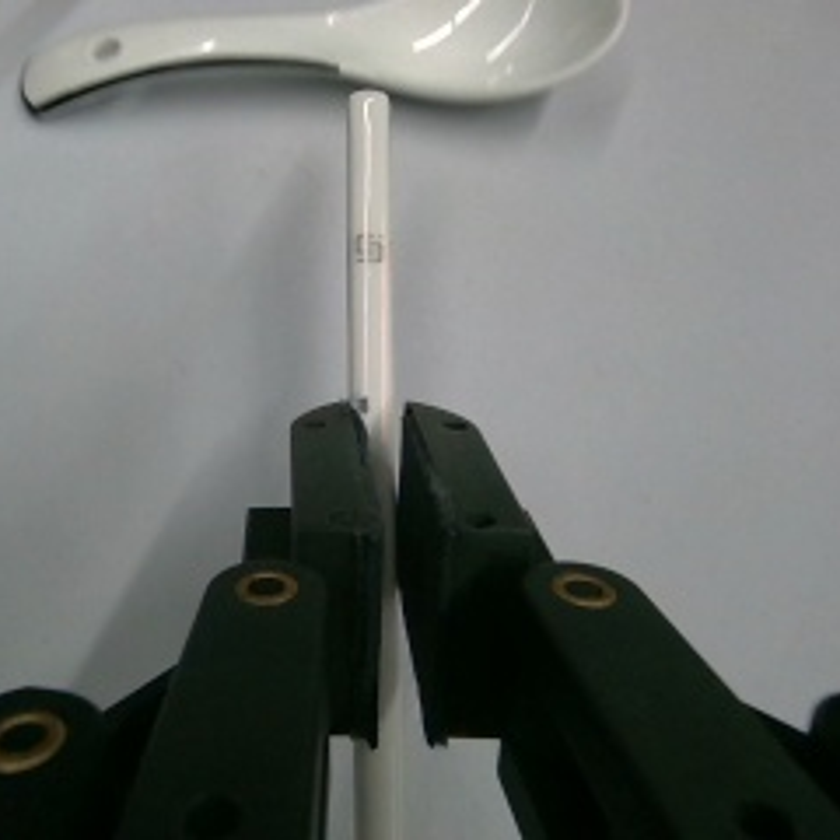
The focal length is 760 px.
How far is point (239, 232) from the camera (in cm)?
15.8
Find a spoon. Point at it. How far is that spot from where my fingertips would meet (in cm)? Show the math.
Where the fingertips would meet: at (376, 470), depth ≈ 11.4 cm
Spoon: at (449, 50), depth ≈ 17.4 cm
Forward = object depth − fingertip depth = 17.4 − 11.4 = 6.0 cm
Right of the fingertips ≈ 2.2 cm
Down from the fingertips ≈ -9.3 cm
Total distance = √(forward² + right² + down²) = √(6.0² + 2.2² + (-9.3)²) = 11.3 cm
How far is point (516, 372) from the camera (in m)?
0.15
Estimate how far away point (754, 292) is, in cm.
16.7
